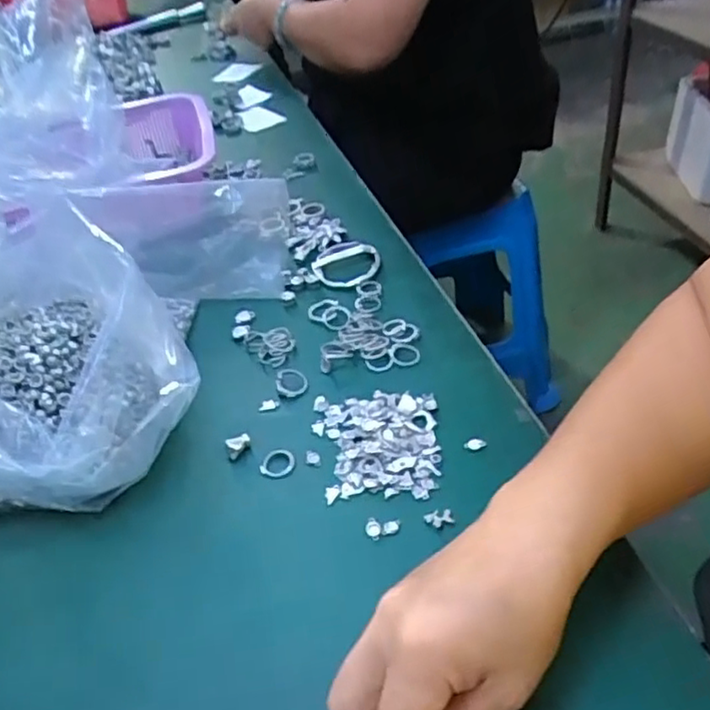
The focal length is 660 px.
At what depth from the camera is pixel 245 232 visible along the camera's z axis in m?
0.62

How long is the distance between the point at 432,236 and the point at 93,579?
2.653 ft

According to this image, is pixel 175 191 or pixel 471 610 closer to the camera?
pixel 471 610

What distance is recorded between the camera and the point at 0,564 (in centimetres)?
39.7

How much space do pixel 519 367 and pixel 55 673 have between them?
1.03m

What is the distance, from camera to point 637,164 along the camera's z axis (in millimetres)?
1520

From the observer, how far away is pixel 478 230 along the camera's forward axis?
1064 millimetres

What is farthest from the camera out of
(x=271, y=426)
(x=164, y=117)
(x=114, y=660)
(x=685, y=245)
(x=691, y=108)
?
(x=685, y=245)

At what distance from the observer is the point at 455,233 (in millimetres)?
1052

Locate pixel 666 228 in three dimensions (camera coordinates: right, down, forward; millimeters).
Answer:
(730, -295, 1552)

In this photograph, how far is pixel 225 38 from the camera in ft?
3.18

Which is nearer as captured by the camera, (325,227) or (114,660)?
(114,660)

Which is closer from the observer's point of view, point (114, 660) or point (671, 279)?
point (114, 660)

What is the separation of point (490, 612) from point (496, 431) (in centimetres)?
18.6

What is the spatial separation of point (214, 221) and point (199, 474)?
0.26 metres

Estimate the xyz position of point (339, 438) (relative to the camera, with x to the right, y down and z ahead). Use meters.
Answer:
(-0.010, 0.055, 0.438)

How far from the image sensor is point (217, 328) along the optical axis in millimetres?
544

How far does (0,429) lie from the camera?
402 millimetres

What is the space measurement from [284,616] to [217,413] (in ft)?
0.52

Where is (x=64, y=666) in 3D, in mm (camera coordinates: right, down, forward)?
(-149, 160, 340)

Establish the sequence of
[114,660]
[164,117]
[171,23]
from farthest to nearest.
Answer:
[171,23] → [164,117] → [114,660]

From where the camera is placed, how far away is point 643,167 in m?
1.52

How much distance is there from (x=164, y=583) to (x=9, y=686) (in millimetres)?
87
